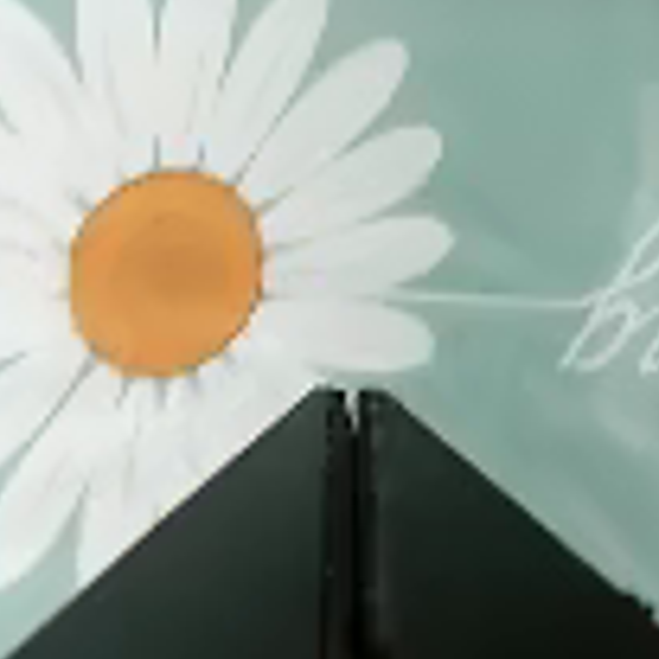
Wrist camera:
Which has the lower depth value, the point at [617, 438] or the point at [41, 591]?
Answer:
The point at [41, 591].
depth of the point at [655, 220]
Answer:
33.0 cm.
What's the camera's distance to the point at [489, 291]?
Answer:
31.3 cm.
So how far away from us is the point at [47, 495] in this picture?
Answer:
27.8 cm.
Is distance camera to the point at [399, 278] smaller than 10 cm? True or false?
Answer:
False.
So how far is the point at [47, 495] from the point at [220, 393]?
Answer:
3.6 cm.
Can you tell how far the point at [220, 393] is from the camera?
Answer:
29.0 cm.
